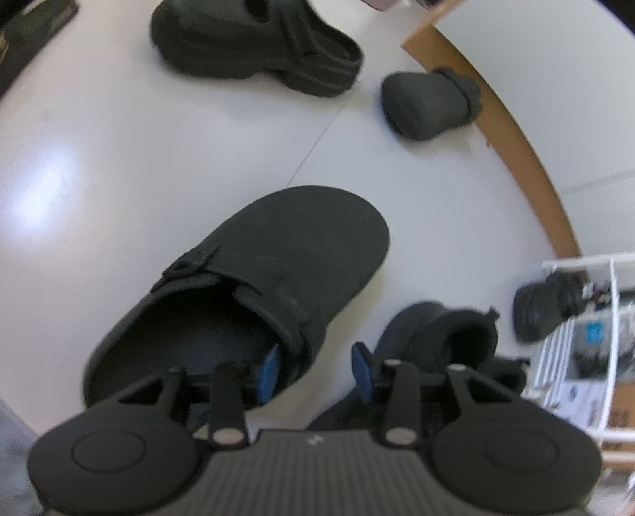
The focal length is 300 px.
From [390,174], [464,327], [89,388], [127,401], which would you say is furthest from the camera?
[390,174]

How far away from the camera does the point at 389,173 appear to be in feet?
1.136

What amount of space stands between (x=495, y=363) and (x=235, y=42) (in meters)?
0.435

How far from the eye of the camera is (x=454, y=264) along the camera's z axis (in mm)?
387

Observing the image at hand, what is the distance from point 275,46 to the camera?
8.83 inches

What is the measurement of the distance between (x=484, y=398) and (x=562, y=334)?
0.865 metres

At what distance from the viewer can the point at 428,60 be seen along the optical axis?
1.407ft

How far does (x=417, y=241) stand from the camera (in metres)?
0.353

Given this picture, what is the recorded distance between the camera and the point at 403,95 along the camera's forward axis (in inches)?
12.41

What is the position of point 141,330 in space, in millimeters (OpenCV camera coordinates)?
(-116, 34, 171)

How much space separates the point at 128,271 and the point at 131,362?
7.5cm

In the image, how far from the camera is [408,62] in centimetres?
42.6

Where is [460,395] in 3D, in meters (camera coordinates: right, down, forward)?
(0.041, 0.032, 0.071)

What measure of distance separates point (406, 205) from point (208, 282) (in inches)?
11.09

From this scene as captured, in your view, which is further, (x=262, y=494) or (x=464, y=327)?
(x=464, y=327)

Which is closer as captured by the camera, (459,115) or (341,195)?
(341,195)

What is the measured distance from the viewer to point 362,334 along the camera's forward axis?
0.296m

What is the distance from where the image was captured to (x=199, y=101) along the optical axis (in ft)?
0.792

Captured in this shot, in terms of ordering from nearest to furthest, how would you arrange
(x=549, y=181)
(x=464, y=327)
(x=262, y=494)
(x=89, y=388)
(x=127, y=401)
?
(x=262, y=494)
(x=127, y=401)
(x=89, y=388)
(x=464, y=327)
(x=549, y=181)

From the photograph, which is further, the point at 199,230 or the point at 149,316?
the point at 199,230

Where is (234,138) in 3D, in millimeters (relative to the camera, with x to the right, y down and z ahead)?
(-78, -139, 256)

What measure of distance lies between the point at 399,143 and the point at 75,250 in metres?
0.401

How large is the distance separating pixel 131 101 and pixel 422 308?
14.82 inches
